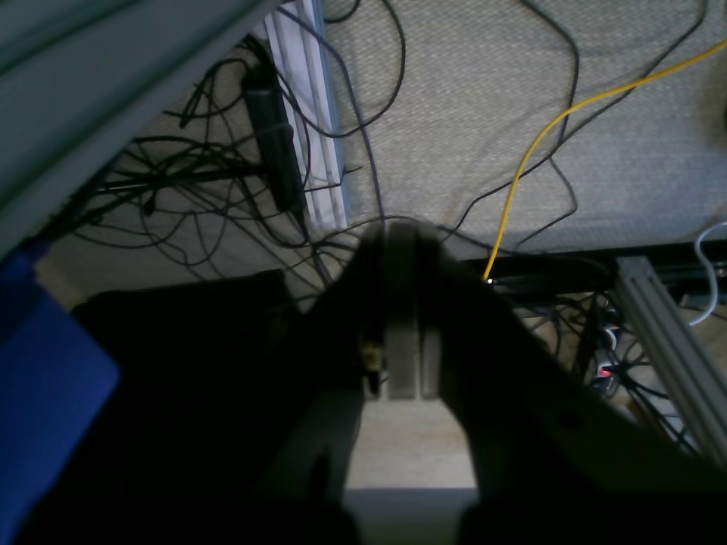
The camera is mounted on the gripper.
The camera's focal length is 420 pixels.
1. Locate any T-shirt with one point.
no T-shirt in this image
2. Tell me the distance from the camera to pixel 703,407. [centimeters] Just the number.
55.6
3. distance camera the aluminium rail at 683,363
[centimeters] Just the number.
61.4
4. What's the 3D distance pixel 542,113 to pixel 472,37? [centimeters] Just the number.
16.2
